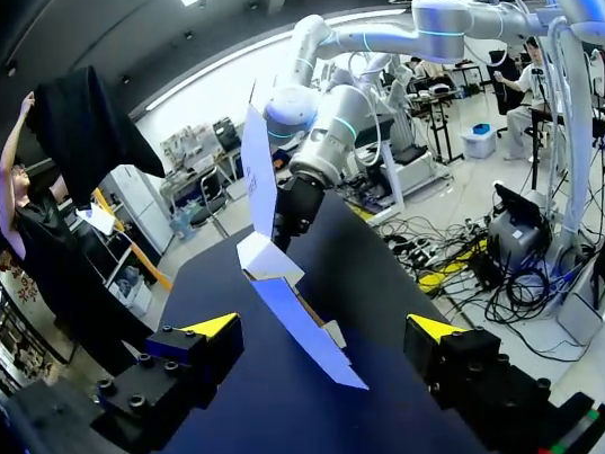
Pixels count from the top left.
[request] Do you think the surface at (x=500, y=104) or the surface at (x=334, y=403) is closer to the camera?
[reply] The surface at (x=334, y=403)
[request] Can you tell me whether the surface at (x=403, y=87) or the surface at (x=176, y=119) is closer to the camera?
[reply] The surface at (x=403, y=87)
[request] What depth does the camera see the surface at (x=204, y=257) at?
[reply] 0.83 m
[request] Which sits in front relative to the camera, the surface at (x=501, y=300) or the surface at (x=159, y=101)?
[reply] The surface at (x=501, y=300)
